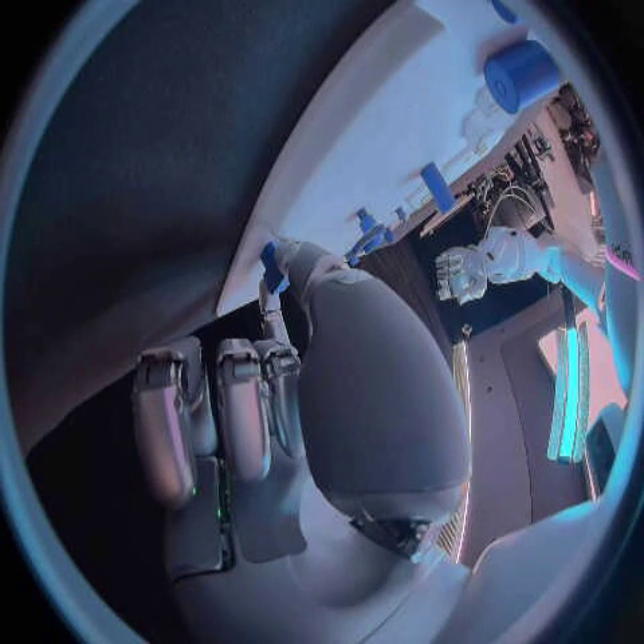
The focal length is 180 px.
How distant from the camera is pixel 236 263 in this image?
0.108 m

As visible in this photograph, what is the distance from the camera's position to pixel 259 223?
8.6 centimetres

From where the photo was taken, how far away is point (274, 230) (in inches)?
3.74

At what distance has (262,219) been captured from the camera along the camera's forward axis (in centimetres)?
8.4

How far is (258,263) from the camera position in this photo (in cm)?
12.8

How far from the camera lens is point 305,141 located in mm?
56

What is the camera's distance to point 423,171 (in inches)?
4.60

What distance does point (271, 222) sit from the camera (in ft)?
0.287
